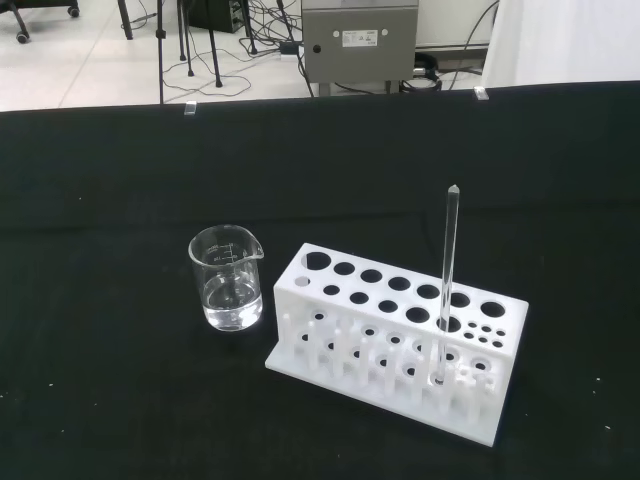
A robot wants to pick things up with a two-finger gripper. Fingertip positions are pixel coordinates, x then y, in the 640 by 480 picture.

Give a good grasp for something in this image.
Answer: [[184, 273], [271, 257]]

